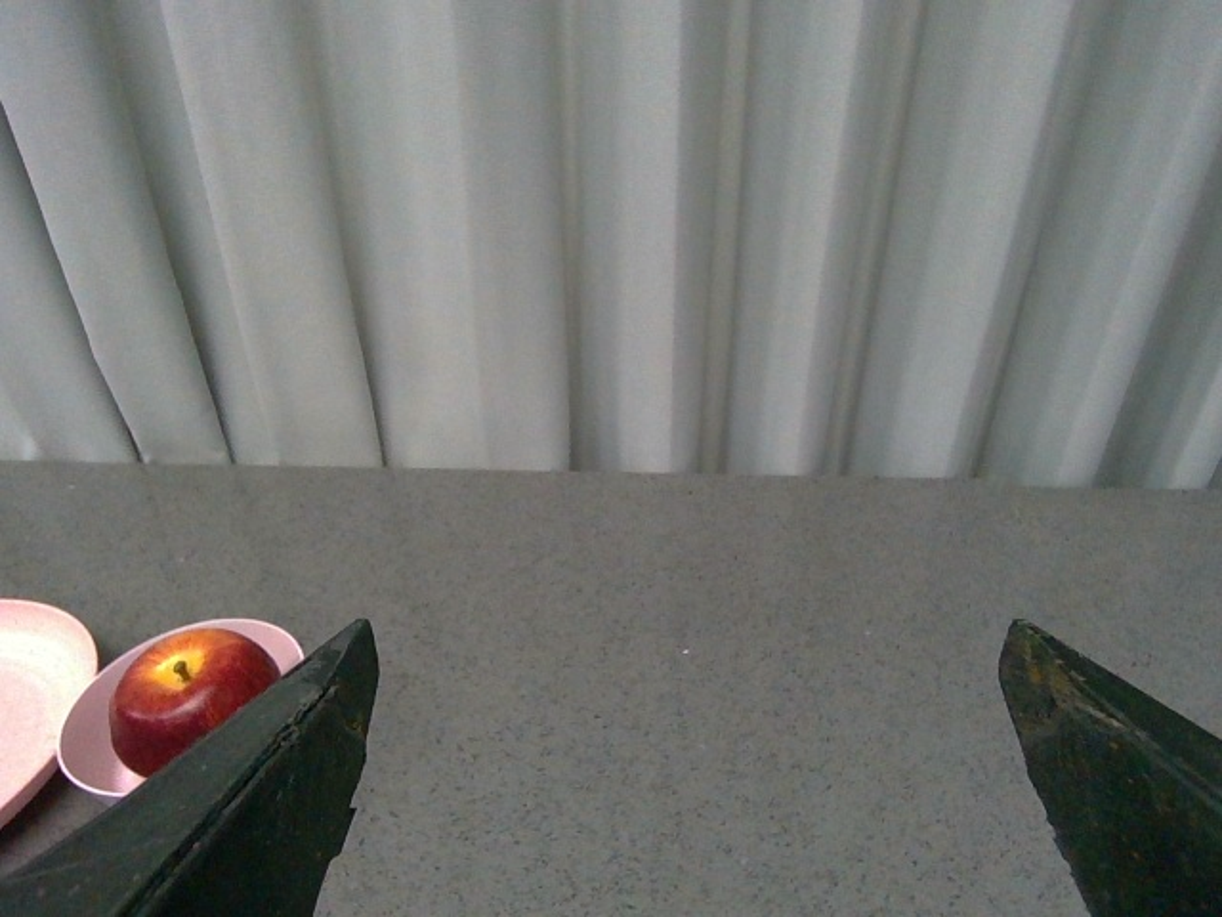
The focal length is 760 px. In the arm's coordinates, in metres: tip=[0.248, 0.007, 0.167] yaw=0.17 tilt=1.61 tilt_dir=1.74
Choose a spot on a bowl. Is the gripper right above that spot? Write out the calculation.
Bowl: pixel (86, 755)
Going straight down, the gripper lands: below the picture
Offset right in the picture ≈ -0.290 m
Offset up in the picture ≈ 0.200 m
Picture right, in the arm's axes = (cos(yaw), sin(yaw)) = (cos(0.17), sin(0.17)) = (0.986, 0.169)
Picture up, in the arm's axes = (-sin(yaw), cos(yaw)) = (-0.169, 0.986)
Move = offset right · picture right + offset up · picture up = -0.290 · (0.986, 0.169) + 0.200 · (-0.169, 0.986) = (-0.320, 0.148) m
New position = tip + move = (0.248, 0.007) + (-0.320, 0.148) = (-0.072, 0.155) m
Length of the move = √((-0.320)² + 0.148²) = 0.353 m
Lined up (within 0.02 m)? 0.353 ≥ 0.02, so no
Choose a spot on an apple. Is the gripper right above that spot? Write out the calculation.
Apple: pixel (188, 682)
Going straight down, the gripper lands: below the picture
Offset right in the picture ≈ -0.221 m
Offset up in the picture ≈ 0.198 m
Picture right, in the arm's axes = (cos(yaw), sin(yaw)) = (cos(0.17), sin(0.17)) = (0.986, 0.169)
Picture up, in the arm's axes = (-sin(yaw), cos(yaw)) = (-0.169, 0.986)
Move = offset right · picture right + offset up · picture up = -0.221 · (0.986, 0.169) + 0.198 · (-0.169, 0.986) = (-0.251, 0.158) m
New position = tip + move = (0.248, 0.007) + (-0.251, 0.158) = (-0.003, 0.165) m
Length of the move = √((-0.251)² + 0.158²) = 0.297 m
Lined up (within 0.02 m)? 0.297 ≥ 0.02, so no
